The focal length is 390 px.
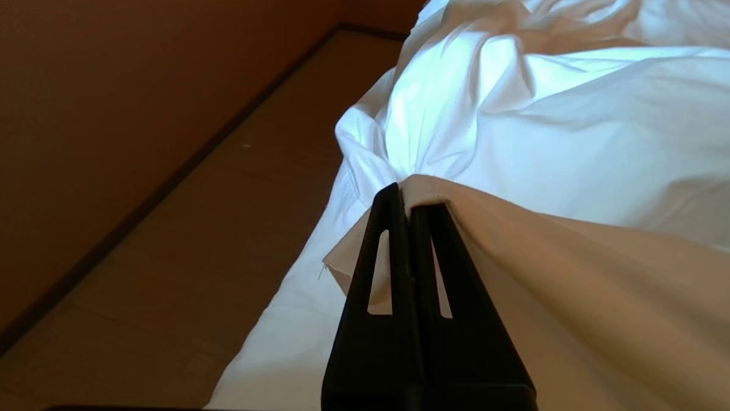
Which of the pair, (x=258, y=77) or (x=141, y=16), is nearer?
(x=141, y=16)

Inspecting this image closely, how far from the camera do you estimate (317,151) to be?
4.593 feet

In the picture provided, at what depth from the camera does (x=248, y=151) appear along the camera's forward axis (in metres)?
1.39

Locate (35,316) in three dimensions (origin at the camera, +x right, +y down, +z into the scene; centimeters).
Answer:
(-78.9, 26.5, 94.4)

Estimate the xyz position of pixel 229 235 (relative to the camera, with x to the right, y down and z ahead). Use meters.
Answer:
(-0.398, 0.088, 1.170)

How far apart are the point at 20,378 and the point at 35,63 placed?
70.3 cm

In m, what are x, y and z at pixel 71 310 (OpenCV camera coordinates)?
(-0.756, 0.271, 1.013)

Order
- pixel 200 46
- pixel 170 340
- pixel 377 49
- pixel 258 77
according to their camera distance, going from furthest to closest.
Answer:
pixel 377 49
pixel 258 77
pixel 200 46
pixel 170 340

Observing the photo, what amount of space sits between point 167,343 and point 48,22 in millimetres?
746

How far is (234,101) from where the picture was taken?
1.48 meters

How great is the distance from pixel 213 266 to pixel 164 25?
0.68 meters

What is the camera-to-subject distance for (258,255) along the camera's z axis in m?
1.13

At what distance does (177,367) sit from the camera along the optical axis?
0.93m

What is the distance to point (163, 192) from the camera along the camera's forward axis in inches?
48.67

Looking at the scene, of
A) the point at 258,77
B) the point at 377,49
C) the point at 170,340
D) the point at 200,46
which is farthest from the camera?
the point at 377,49

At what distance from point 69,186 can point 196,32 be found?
0.58 metres

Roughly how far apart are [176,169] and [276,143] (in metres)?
0.34

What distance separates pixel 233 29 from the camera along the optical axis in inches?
54.14

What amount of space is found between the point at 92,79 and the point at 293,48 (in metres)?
1.00

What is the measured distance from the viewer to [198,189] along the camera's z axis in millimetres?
1275

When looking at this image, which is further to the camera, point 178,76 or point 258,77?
point 258,77

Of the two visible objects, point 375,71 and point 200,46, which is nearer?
point 200,46

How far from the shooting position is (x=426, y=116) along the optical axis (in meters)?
0.46
